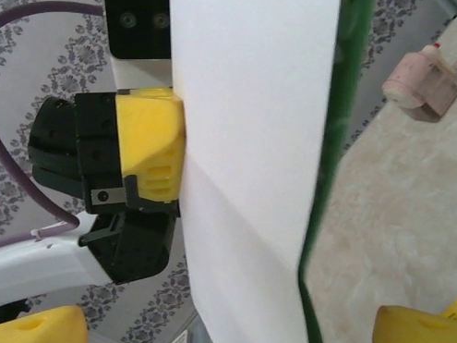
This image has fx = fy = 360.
The distance from the camera to the small pink toy at (422, 85) is 49.1 cm.
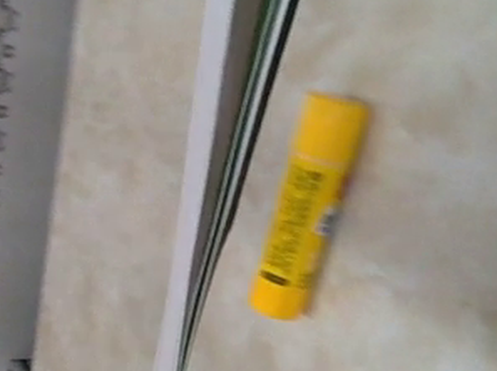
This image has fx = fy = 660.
The distance from the camera to the yellow glue stick at (330, 132) is 25.9 cm.
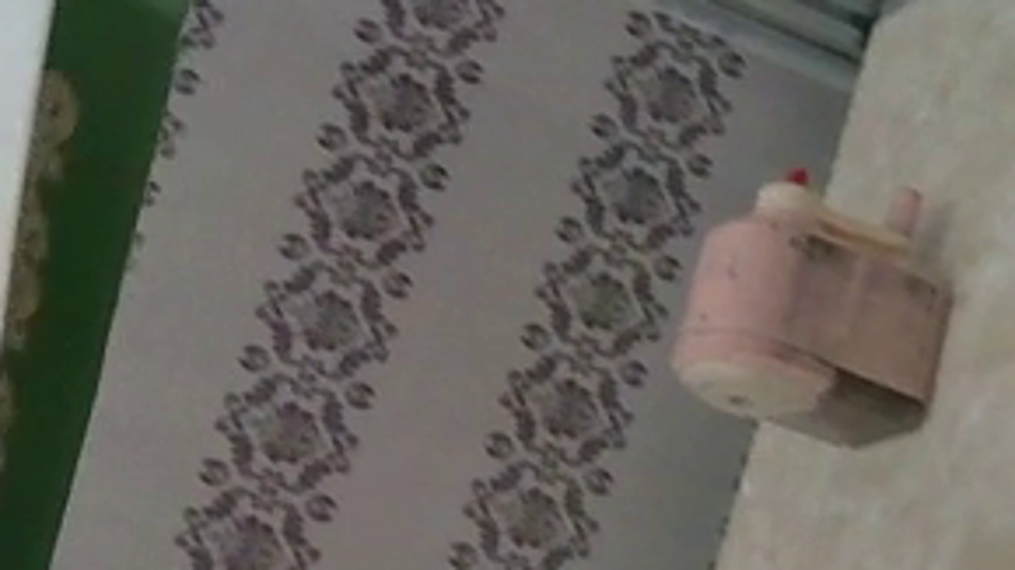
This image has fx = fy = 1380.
The distance from the camera to the small pink toy at (817, 319) is 49.5 cm.
